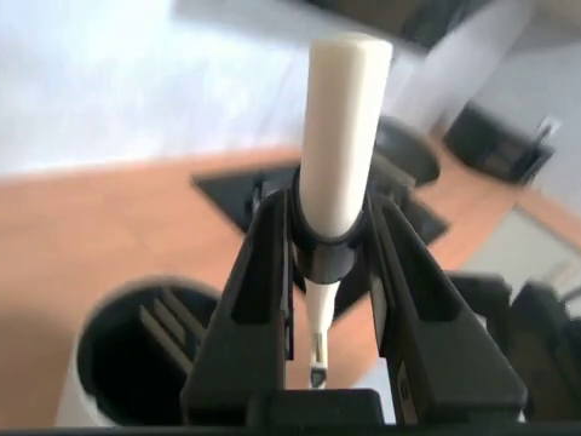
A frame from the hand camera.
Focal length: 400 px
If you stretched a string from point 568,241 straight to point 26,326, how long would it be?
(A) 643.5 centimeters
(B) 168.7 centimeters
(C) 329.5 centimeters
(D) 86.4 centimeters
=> (B)
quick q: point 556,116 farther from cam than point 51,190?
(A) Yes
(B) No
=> (A)
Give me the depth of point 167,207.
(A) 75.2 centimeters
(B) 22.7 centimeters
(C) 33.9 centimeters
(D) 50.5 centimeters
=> (A)
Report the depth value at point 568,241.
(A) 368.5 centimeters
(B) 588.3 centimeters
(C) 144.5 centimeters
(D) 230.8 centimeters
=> (C)
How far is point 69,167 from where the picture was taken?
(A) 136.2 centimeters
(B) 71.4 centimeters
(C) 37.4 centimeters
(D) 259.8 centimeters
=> (B)
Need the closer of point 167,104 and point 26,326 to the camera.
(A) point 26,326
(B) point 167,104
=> (A)
